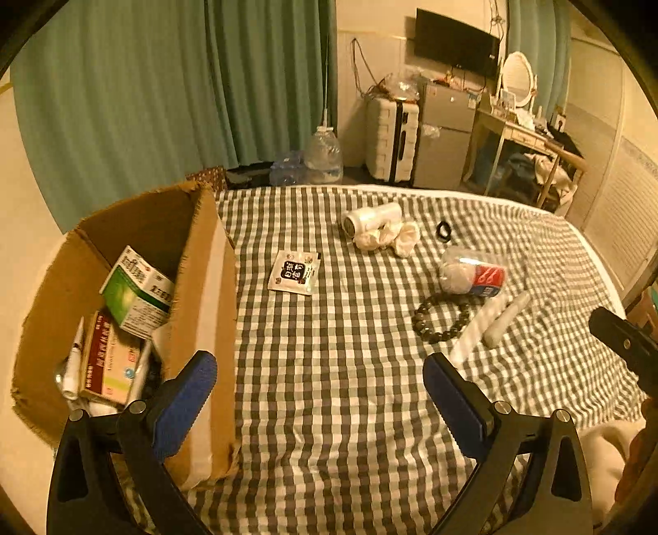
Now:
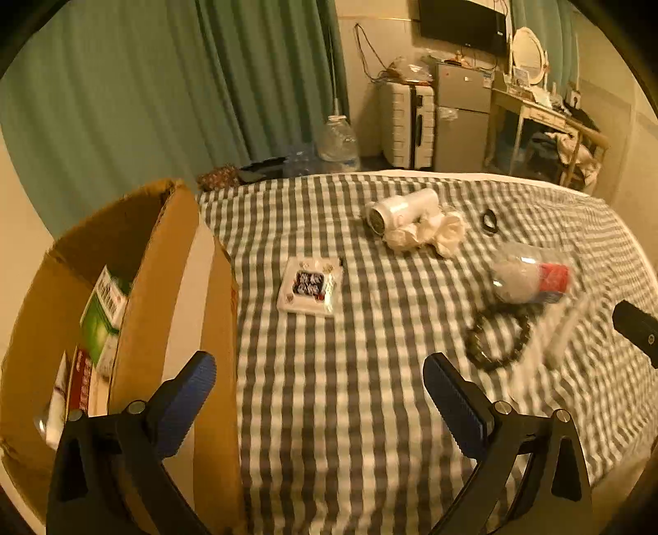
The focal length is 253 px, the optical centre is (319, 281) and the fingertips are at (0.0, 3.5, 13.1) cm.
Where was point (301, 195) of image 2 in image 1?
[290, 201]
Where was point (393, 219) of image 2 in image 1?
[362, 226]
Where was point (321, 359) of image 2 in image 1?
[301, 326]
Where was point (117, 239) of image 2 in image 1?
[142, 223]
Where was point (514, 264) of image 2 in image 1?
[457, 263]
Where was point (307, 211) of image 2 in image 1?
[294, 215]
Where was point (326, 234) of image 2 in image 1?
[308, 234]
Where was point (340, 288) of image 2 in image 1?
[317, 275]
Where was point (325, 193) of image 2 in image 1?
[309, 201]
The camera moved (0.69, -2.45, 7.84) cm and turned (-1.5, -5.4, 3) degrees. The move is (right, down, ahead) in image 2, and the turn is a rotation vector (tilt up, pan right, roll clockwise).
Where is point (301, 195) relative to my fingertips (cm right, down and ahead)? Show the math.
In image 1: (290, 201)
Lens distortion: small
Corrected for the turn = (290, 201) rotated by (1.5, 5.4, -3) degrees = (309, 195)
Shift in x = 309 - 301 = 8 px, too small to triangulate
Depth ≈ 33.8 cm
Right of the camera ≈ -2.5 cm
Down from the camera ≈ -12.0 cm
Offset = (right, down, depth) - fingertips = (-2.5, -12.0, 33.8) - (0.0, 3.5, 13.1) = (-2.5, -15.5, 20.7) cm
Is that point where the fingertips would close? no
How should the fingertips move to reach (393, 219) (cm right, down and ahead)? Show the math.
In image 1: (362, 226)
Lens distortion: too large to triangulate
Depth ≈ 27.1 cm
Right of the camera ≈ 8.4 cm
Down from the camera ≈ -6.9 cm
Offset = (right, down, depth) - fingertips = (8.4, -6.9, 27.1) - (0.0, 3.5, 13.1) = (8.4, -10.4, 14.0) cm
Is that point where the fingertips would close? no
